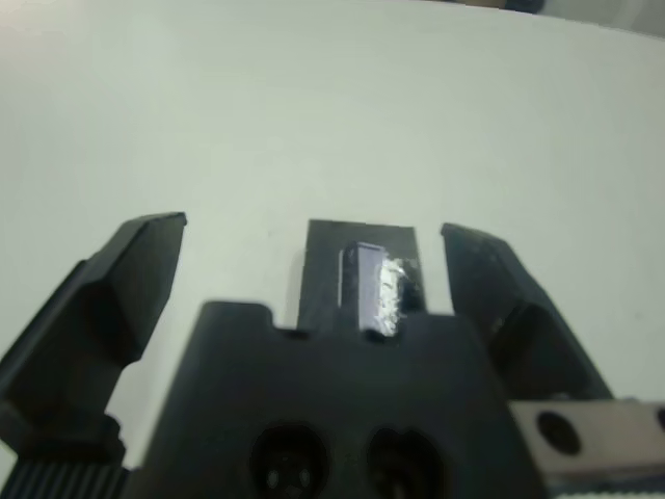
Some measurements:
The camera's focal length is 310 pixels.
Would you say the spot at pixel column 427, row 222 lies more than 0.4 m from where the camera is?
no

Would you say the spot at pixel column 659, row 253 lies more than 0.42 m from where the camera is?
no

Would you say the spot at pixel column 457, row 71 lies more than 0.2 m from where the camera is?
yes

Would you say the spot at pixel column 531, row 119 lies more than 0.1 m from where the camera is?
yes

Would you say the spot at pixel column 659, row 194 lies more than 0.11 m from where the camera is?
yes

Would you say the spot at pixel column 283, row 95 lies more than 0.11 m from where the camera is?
yes

